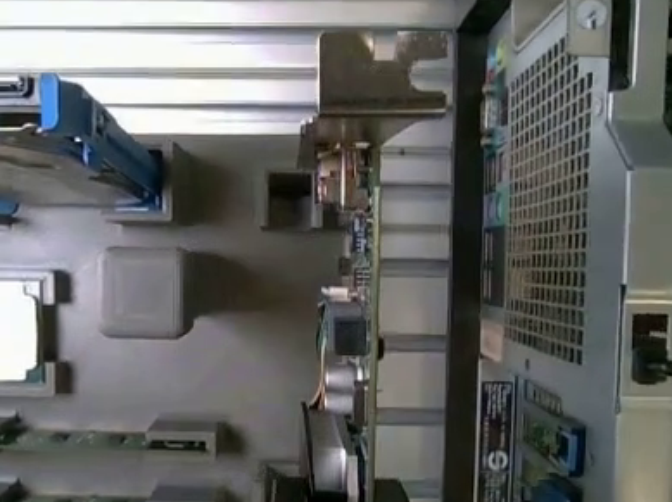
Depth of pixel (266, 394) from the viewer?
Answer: Approximately 349 mm
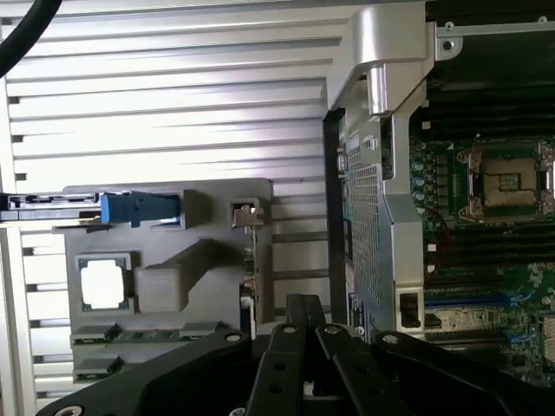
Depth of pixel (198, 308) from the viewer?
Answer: Approximately 358 mm
